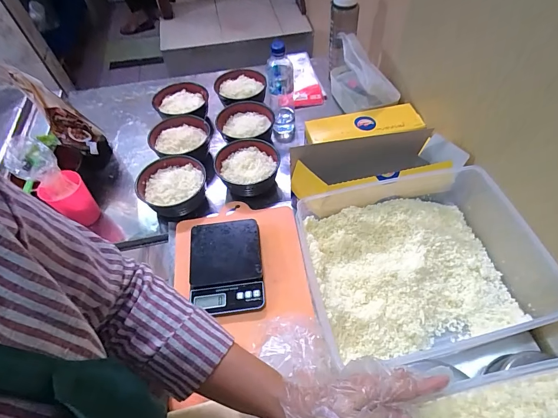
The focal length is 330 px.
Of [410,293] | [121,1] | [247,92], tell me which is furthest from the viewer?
[121,1]

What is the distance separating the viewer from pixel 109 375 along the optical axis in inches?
10.63

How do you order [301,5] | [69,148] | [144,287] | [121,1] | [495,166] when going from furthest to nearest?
[121,1] → [301,5] → [69,148] → [495,166] → [144,287]

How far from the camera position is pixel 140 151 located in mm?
874

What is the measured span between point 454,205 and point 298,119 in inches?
17.60

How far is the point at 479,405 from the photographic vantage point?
0.36 metres

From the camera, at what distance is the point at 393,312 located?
539mm

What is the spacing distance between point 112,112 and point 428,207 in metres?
0.88

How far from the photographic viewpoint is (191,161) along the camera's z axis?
0.75 meters

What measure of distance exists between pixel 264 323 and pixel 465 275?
370mm

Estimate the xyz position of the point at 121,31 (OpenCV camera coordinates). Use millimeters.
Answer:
(-1045, -1184, 2286)

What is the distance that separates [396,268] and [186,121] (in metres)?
0.60

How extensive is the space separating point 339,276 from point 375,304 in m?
0.07

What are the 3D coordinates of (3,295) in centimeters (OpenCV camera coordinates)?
(-17.0, 5.3, 21.7)

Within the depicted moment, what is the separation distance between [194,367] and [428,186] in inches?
20.10

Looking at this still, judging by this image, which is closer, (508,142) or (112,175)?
(508,142)

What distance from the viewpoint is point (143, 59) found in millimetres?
2203

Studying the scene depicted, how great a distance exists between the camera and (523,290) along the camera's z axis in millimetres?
537

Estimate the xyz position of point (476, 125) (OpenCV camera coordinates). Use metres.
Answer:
(0.432, -0.182, 0.700)

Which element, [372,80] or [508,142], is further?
[372,80]

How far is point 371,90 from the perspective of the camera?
80.4 centimetres

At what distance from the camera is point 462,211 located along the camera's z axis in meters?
0.66

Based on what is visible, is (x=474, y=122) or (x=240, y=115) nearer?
(x=474, y=122)
